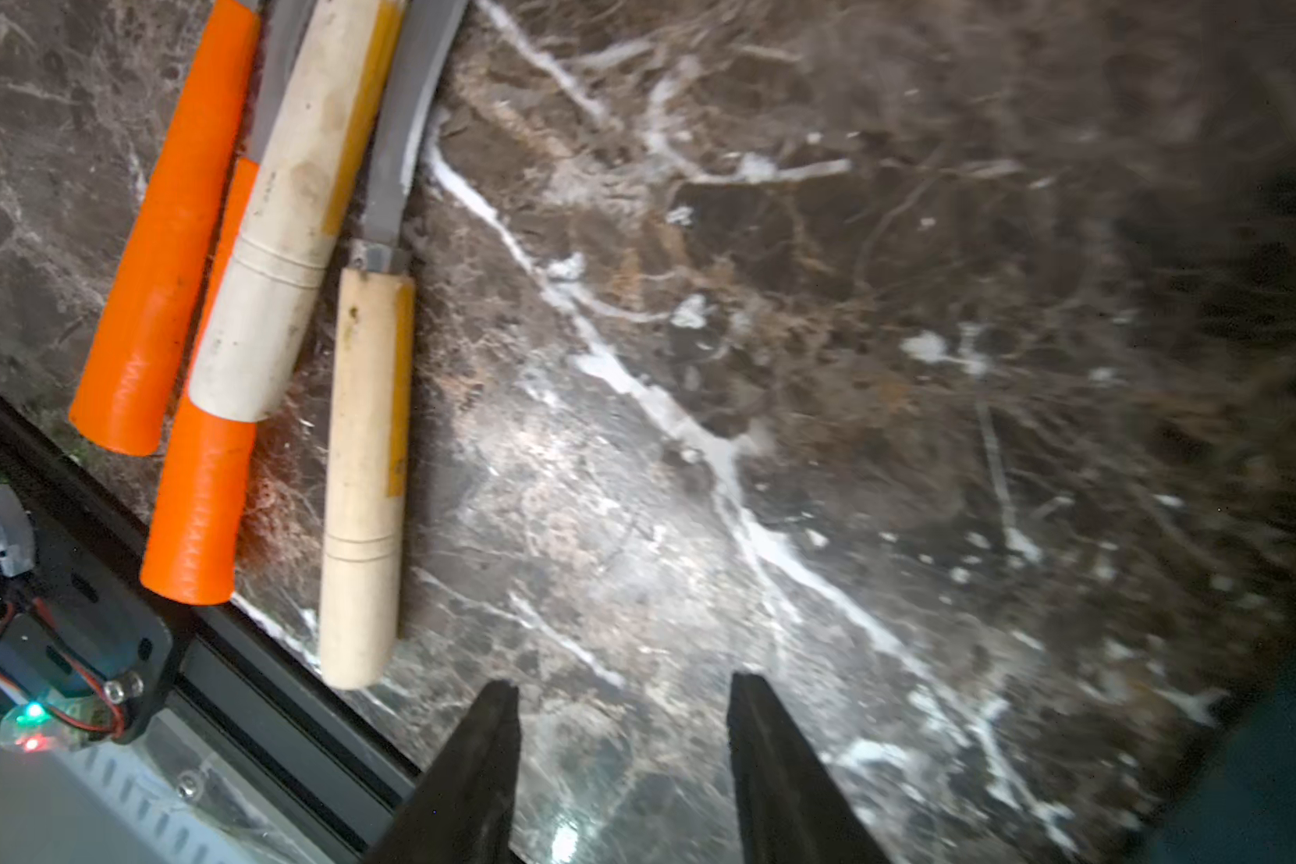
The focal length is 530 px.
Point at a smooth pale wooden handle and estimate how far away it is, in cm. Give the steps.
Location: (363, 476)
Endpoints: (355, 687), (377, 274)
Apparent size = sqrt((377 - 355)^2 + (687 - 274)^2) = 414 px
Real size ≈ 12.5 cm
Distance from the camera = focal length * real size / apparent size = 530 * 12.5 / 414 = 16.0 cm
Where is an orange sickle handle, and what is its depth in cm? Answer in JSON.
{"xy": [124, 392], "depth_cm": 17.8}
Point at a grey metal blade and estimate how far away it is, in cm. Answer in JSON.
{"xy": [416, 86], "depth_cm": 15.4}
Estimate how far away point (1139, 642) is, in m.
0.139
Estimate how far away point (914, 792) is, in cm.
15.9
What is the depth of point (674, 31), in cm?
14.2
